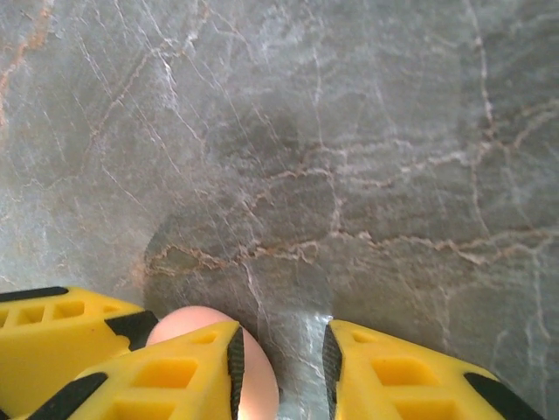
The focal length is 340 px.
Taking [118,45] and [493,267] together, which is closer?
[493,267]

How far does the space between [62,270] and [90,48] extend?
0.408ft

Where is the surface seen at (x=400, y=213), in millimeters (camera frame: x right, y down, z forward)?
(25, 1, 72)

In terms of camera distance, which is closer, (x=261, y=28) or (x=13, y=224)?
(x=261, y=28)

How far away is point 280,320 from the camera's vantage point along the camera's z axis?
0.102 metres

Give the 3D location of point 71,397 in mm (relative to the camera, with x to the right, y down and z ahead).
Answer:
(-35, 32, 56)

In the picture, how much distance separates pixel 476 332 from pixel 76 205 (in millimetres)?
159

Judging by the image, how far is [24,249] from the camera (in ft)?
0.676

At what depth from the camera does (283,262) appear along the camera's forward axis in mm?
94

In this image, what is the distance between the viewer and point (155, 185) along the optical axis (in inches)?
4.57

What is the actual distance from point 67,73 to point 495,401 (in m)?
0.158

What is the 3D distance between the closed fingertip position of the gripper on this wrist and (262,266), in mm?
20

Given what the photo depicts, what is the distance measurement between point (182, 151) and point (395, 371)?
0.081 metres

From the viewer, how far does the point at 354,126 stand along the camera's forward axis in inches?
2.85

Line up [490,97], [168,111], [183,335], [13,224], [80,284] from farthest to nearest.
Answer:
[13,224]
[80,284]
[168,111]
[183,335]
[490,97]

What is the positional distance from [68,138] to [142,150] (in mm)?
49

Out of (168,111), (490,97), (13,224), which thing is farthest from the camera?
(13,224)

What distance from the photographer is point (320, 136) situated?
0.254 ft

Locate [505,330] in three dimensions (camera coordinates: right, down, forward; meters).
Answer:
(0.044, 0.025, 0.067)

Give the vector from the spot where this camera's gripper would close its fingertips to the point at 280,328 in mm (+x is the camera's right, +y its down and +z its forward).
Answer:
(-1, 1, 10)

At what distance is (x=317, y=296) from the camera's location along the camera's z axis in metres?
0.091

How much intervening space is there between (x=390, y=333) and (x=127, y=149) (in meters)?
0.102

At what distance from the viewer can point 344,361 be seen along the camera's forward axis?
0.071m

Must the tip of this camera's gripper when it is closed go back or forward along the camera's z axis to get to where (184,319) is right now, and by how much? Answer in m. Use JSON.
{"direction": "forward", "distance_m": 0.018}

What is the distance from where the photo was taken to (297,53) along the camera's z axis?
7.5cm

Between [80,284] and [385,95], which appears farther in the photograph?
[80,284]

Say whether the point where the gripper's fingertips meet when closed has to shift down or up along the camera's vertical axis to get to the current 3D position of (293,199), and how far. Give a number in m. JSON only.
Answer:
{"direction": "up", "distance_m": 0.037}
